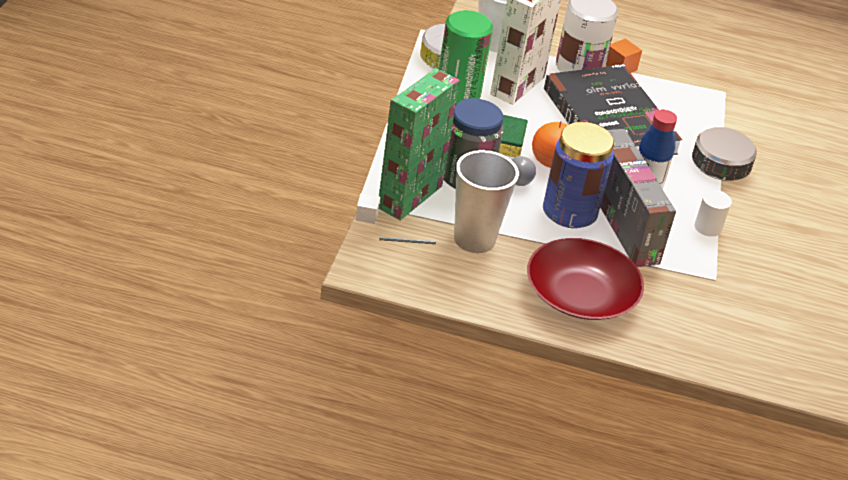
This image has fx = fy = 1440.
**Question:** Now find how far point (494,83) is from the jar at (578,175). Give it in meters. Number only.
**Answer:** 0.3

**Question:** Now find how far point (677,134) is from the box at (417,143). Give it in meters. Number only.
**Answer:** 0.4

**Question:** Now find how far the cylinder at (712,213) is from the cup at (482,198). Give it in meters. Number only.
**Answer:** 0.3

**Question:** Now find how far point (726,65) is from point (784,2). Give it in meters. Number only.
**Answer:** 0.2

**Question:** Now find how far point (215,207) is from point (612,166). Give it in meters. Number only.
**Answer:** 1.2

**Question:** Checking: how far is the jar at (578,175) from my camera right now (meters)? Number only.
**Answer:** 1.8

